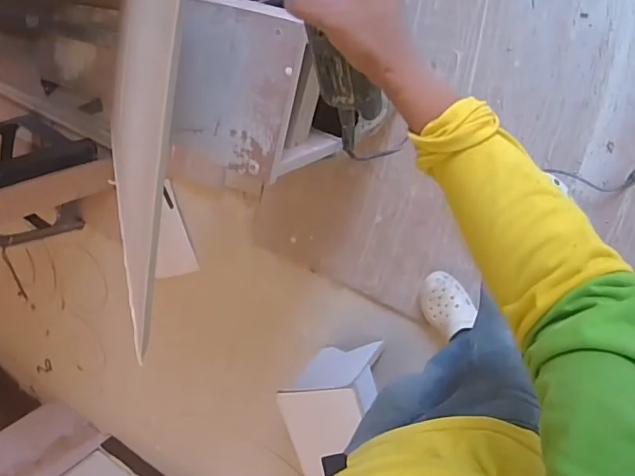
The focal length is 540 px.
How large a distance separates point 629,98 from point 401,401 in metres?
0.78

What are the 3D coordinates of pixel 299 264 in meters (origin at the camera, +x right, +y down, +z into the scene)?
(-0.048, 0.072, 1.458)

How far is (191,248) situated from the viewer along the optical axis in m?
1.60

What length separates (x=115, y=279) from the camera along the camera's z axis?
1788mm

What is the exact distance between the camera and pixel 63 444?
2.11 meters

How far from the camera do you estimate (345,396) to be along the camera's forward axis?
117.3cm

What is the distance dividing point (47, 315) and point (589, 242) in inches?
89.51

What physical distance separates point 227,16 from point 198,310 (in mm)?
1176

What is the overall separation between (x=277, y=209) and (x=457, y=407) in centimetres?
96.4

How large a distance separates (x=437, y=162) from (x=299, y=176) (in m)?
0.98

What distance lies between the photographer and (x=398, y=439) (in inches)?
20.16

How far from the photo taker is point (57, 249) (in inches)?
75.61

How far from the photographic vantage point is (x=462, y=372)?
0.58m

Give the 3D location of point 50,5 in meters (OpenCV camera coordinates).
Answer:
(-0.869, -0.818, 1.541)

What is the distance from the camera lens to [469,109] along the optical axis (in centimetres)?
37.9

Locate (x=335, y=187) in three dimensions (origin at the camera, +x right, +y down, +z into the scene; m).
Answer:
(0.045, -0.124, 1.329)

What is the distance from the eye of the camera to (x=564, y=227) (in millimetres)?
342
